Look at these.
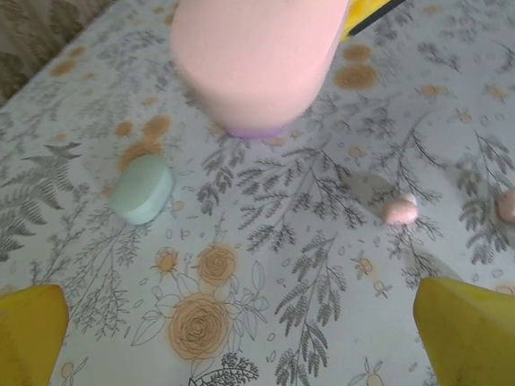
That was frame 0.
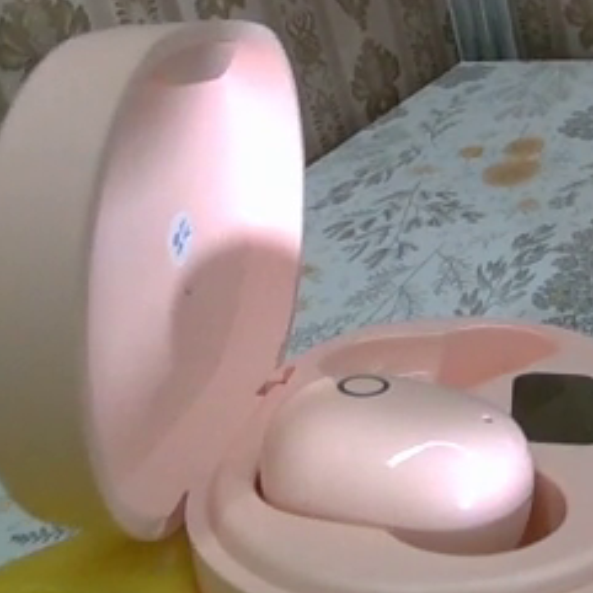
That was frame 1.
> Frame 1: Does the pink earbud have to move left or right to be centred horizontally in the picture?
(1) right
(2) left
2
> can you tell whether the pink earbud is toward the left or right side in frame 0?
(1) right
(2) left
1
